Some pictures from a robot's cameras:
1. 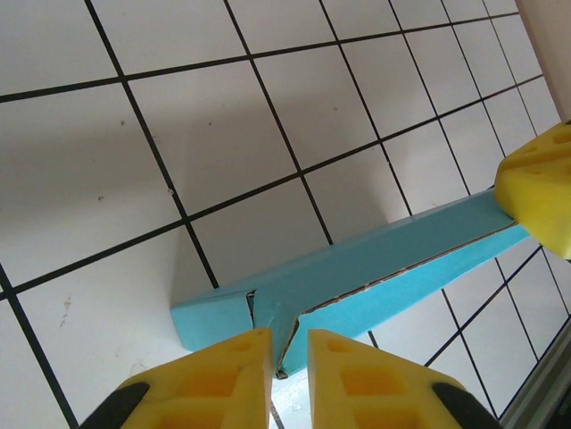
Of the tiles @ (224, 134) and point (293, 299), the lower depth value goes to point (293, 299).
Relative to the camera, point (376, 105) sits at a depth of 13 inches.
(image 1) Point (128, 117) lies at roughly 9 inches from the camera.
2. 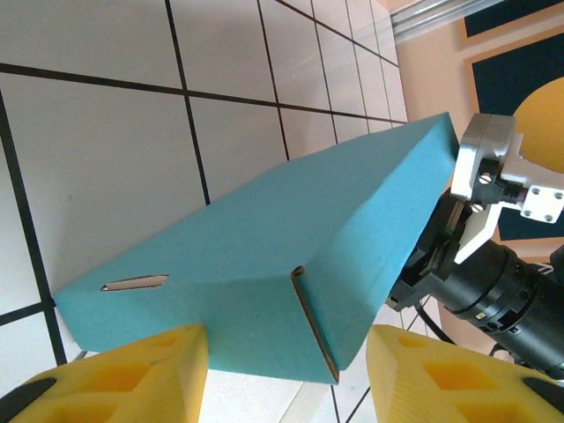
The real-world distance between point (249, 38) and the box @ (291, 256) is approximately 10 inches.
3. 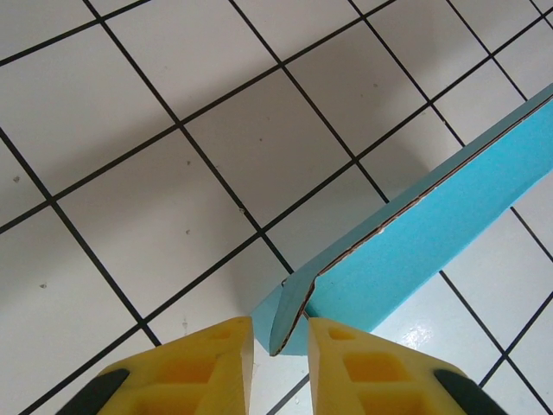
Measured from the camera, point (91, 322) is 8 inches away.
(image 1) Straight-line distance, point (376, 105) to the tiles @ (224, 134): 6 inches.
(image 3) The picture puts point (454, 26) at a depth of 13 inches.
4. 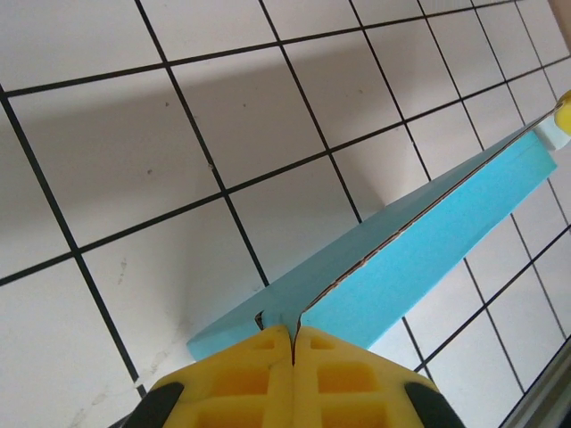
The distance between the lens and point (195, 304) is 9 inches.
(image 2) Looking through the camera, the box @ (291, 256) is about 4 inches away.
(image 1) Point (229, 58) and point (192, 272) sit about 6 inches from each other.
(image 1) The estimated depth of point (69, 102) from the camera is 8 inches.
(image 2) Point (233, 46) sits 10 inches from the camera.
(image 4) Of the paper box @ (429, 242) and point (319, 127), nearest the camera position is the paper box @ (429, 242).
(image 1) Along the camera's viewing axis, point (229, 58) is 11 inches out.
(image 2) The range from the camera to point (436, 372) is 3 inches.
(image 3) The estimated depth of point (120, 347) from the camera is 8 inches.
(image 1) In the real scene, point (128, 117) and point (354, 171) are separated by 7 inches, point to point.
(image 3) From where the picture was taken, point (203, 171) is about 10 inches away.
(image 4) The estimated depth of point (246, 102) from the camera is 11 inches.
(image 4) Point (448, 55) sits 16 inches from the camera.
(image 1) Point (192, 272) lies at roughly 9 inches from the camera.
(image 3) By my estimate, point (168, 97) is 10 inches from the camera.
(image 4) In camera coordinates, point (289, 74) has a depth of 12 inches.
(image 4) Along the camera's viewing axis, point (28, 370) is 7 inches out.
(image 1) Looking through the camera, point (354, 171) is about 12 inches away.
